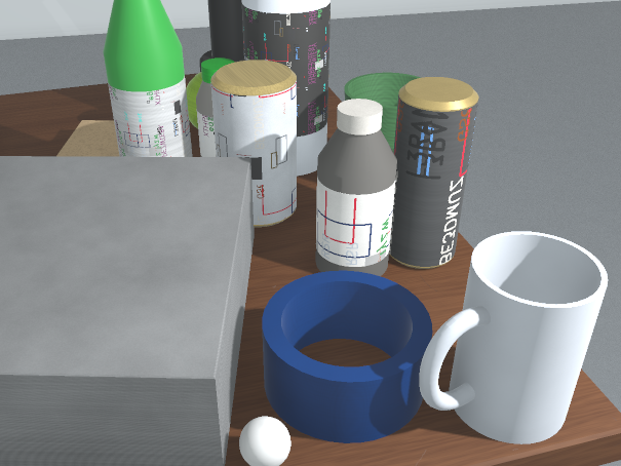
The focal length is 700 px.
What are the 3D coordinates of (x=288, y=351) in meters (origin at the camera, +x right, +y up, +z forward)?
(-0.012, -0.065, 0.385)

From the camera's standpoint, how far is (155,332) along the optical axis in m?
0.360

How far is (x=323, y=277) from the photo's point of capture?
442 millimetres

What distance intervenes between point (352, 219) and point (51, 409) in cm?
23.4

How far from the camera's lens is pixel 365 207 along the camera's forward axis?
481 mm

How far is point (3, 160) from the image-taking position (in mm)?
519

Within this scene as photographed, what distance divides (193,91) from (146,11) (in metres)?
0.186

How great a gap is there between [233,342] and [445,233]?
186 mm

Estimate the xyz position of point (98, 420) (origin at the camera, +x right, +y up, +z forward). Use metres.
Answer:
(-0.109, -0.096, 0.351)

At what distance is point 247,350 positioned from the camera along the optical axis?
0.454 meters

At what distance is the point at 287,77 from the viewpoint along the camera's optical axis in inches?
20.76

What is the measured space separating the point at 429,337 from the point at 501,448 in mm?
72

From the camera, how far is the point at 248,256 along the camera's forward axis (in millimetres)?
518

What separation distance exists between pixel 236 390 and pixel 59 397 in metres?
0.116

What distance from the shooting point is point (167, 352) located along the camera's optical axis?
347 millimetres

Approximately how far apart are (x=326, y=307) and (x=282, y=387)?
0.074m

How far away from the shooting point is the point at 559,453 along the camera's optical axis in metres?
0.398

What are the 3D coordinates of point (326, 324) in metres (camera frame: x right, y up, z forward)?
(0.011, -0.060, 0.457)
